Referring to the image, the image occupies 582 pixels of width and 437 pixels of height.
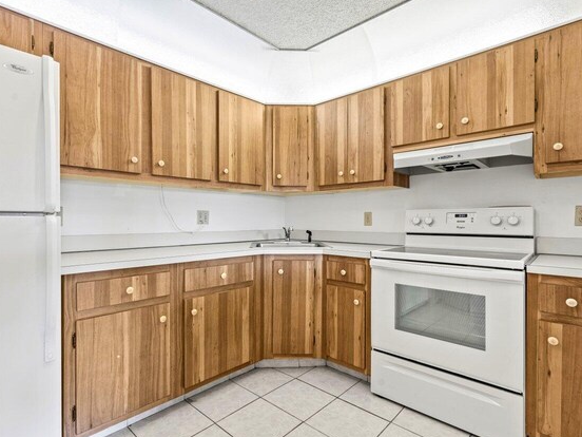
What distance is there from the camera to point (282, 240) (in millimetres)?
3194

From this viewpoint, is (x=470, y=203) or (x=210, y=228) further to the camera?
(x=210, y=228)

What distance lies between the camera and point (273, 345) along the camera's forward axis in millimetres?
2448

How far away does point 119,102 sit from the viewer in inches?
73.2

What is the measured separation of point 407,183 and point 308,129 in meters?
0.95

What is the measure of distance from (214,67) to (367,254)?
6.40 feet

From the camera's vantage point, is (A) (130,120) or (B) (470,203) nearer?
(A) (130,120)

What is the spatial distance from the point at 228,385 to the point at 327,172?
1.81 m

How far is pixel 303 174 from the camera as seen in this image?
2.76m

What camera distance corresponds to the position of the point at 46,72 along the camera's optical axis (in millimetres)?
1234

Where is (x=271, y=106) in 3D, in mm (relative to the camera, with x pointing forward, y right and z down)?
(2761, -175, -988)

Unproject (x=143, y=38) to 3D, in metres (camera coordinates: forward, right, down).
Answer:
(2.15, -1.03, -1.25)

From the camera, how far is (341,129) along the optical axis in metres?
2.59

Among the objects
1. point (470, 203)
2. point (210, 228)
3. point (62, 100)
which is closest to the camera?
point (62, 100)

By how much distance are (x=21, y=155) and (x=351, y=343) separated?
2.18 metres

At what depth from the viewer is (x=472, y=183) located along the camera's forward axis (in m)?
2.27

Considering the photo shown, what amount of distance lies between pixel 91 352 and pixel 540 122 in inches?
105

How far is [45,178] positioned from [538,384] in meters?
2.44

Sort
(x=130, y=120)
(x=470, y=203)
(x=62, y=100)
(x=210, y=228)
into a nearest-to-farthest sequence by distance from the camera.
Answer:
(x=62, y=100) → (x=130, y=120) → (x=470, y=203) → (x=210, y=228)

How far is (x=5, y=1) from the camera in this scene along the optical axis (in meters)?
1.55

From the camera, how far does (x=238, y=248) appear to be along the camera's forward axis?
2348 millimetres

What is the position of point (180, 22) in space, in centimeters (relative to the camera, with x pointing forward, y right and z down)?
(224, -80, -141)
